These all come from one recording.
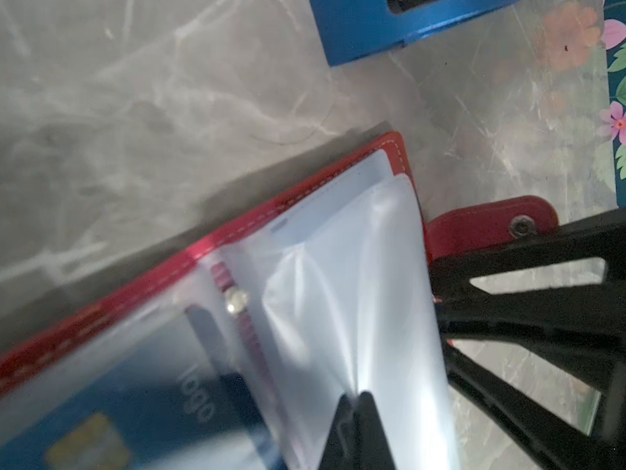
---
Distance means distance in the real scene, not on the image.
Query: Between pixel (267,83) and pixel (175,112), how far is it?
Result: 0.026 metres.
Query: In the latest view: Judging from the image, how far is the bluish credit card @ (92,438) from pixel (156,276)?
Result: 0.028 metres.
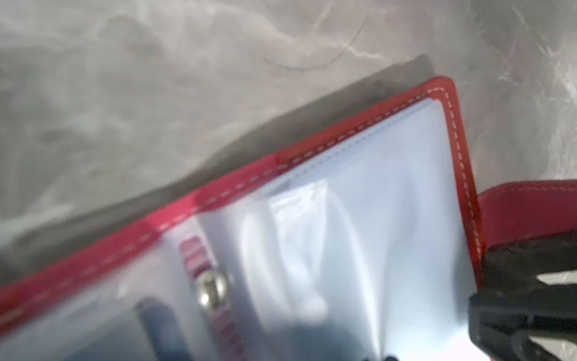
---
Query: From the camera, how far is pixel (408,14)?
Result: 0.108 metres.
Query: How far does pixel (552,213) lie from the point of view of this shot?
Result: 0.109 metres.
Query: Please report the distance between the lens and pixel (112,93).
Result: 0.074 metres.
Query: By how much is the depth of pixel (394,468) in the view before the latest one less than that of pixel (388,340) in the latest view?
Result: 0.043 metres.
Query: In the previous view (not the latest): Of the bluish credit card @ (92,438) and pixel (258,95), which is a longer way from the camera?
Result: Pixel (258,95).
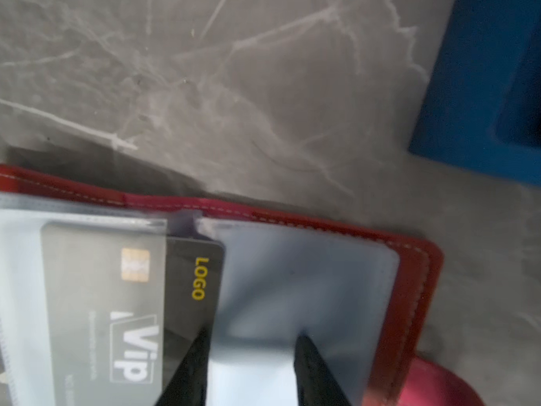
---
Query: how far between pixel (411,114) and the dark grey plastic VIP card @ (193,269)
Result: 0.075 metres.
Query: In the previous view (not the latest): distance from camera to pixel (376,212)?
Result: 0.108 metres.
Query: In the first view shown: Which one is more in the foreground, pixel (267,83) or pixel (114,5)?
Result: Pixel (114,5).
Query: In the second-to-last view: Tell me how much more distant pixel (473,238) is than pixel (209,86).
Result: 0.043 metres.
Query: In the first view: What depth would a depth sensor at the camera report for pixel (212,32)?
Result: 0.086 metres.
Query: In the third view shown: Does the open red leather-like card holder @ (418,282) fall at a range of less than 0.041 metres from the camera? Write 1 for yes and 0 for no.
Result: 0
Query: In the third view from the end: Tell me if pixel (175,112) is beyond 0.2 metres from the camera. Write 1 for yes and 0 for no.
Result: 0
